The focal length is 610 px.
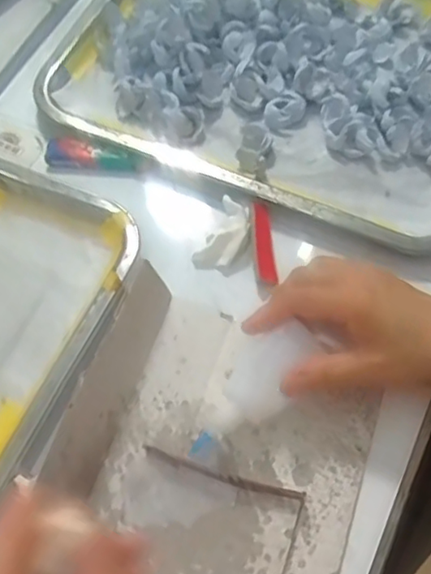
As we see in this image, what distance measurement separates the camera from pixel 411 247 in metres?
0.426

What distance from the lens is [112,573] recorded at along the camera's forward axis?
0.238 meters

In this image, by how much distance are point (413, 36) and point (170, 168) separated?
9.85 inches

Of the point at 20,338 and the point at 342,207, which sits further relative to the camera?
the point at 342,207

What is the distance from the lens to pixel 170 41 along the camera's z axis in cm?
50.8

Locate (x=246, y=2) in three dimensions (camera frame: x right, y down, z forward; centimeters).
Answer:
(2.6, -22.9, 52.1)

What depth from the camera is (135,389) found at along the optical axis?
15.29 inches

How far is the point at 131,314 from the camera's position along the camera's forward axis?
376 mm

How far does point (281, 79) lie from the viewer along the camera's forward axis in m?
0.510

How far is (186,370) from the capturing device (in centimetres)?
40.0

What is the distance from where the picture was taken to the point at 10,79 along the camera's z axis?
0.524 metres

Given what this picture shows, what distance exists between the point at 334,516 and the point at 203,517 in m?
0.079

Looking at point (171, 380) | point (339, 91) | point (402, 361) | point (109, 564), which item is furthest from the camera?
point (339, 91)

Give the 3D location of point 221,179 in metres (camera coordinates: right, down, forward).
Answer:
(0.005, -0.078, 0.461)

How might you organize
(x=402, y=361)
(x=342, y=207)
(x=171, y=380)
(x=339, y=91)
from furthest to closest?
(x=339, y=91), (x=342, y=207), (x=171, y=380), (x=402, y=361)

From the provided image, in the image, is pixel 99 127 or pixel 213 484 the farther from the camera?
pixel 99 127

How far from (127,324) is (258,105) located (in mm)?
224

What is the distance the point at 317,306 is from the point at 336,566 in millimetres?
154

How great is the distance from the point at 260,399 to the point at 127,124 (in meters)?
0.254

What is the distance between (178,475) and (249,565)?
0.068 m

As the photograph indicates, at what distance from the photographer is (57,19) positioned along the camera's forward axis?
554mm

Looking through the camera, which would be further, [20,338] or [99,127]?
[99,127]

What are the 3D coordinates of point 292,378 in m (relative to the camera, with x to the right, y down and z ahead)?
(0.045, 0.054, 0.352)
